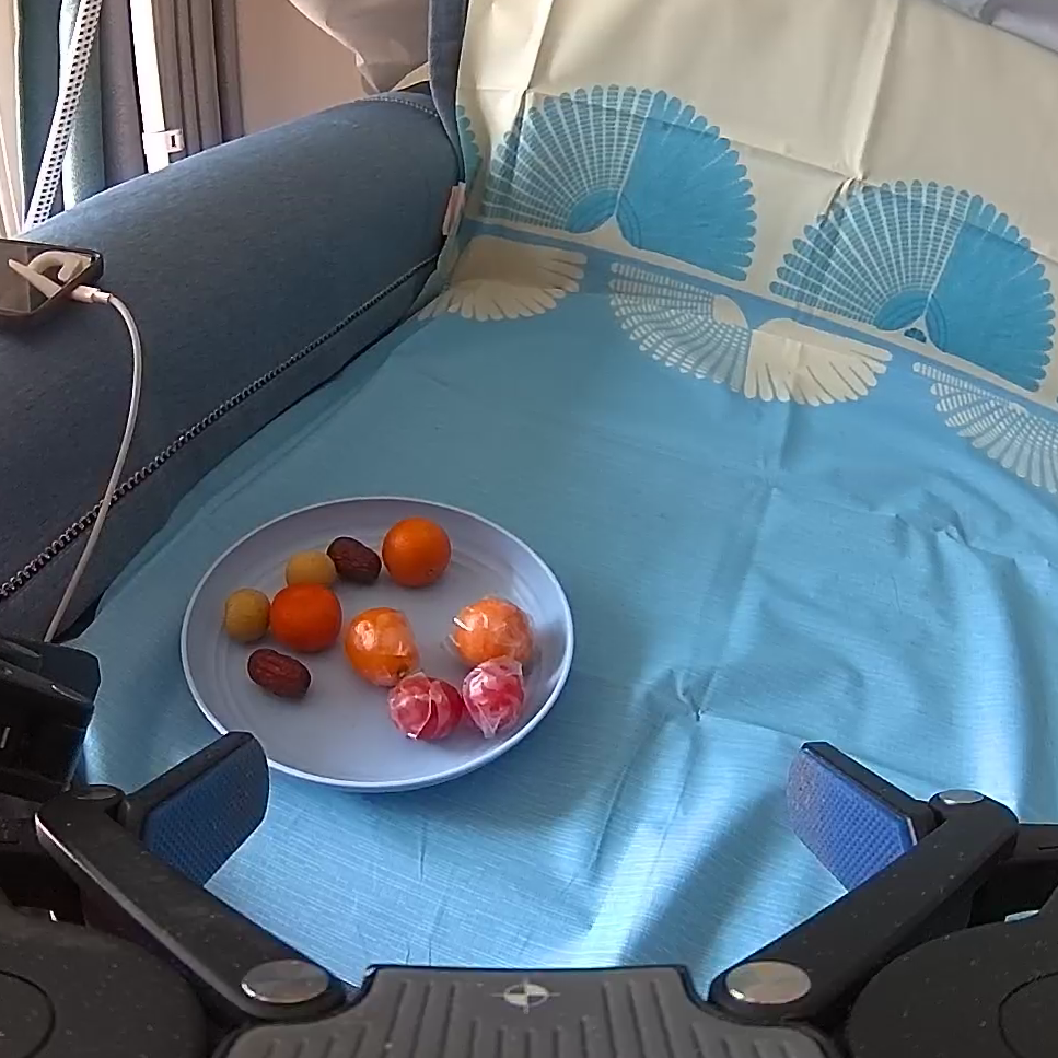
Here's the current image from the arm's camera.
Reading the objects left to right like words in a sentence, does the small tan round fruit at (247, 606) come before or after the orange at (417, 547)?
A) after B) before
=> B
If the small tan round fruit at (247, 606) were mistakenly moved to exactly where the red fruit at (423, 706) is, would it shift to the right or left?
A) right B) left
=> A
